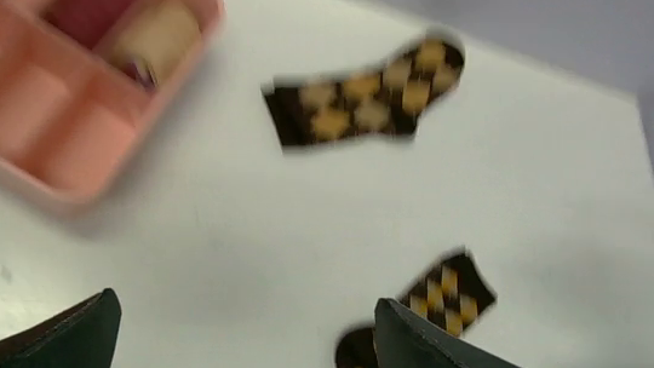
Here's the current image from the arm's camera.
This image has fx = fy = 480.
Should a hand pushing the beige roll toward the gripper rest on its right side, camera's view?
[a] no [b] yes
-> a
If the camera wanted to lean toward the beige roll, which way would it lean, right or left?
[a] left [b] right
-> a
